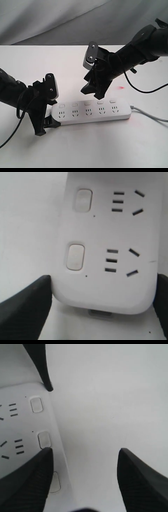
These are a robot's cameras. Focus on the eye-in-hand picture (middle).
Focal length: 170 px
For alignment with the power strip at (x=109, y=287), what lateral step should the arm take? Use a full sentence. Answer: For the fingers to line up with the power strip at (x=109, y=287), the hand should shift 0.3 cm right.
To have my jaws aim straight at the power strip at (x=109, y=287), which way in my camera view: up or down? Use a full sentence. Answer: To point right at the power strip at (x=109, y=287), the image-frame shift for the gripper is up.
